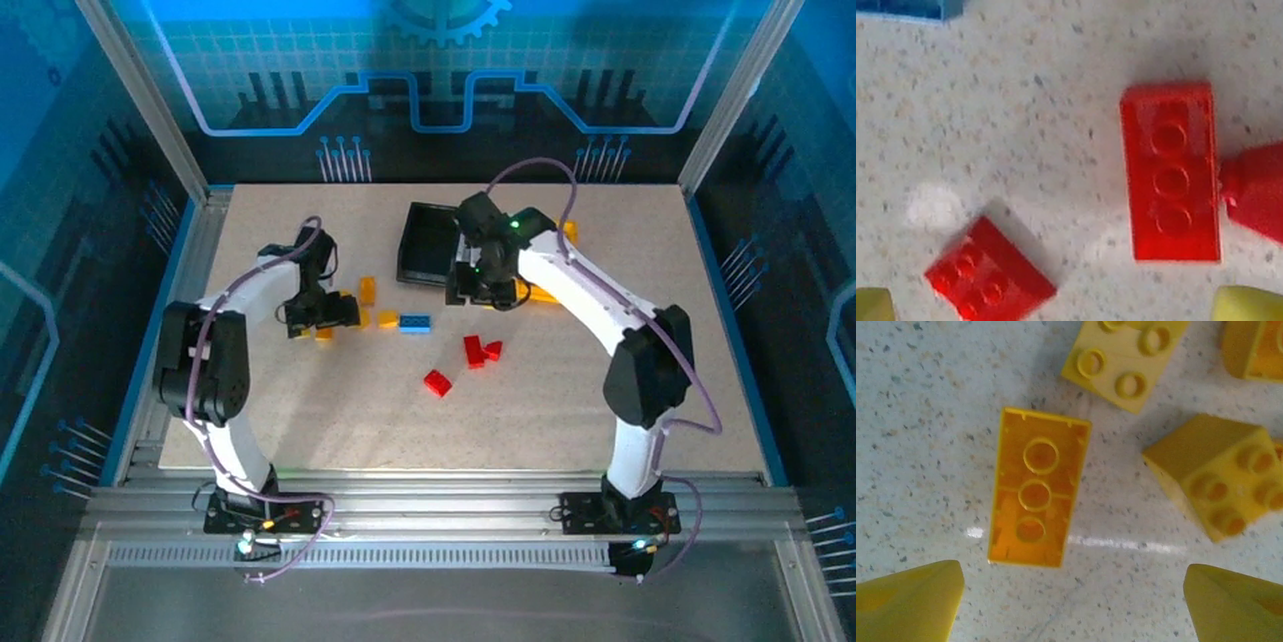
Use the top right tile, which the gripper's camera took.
Q: Measure the width of the small red brick at pixel (990, 275) from the image.
A) 45 mm B) 68 mm
A: A
Q: how far is the long red brick at pixel (1172, 170) from the small red brick at pixel (990, 275) in real life
A) 51 mm B) 160 mm C) 90 mm D) 284 mm
A: C
Q: which of the long red brick at pixel (1172, 170) and the small red brick at pixel (990, 275) does the camera see from farther away
A) the small red brick B) the long red brick
A: A
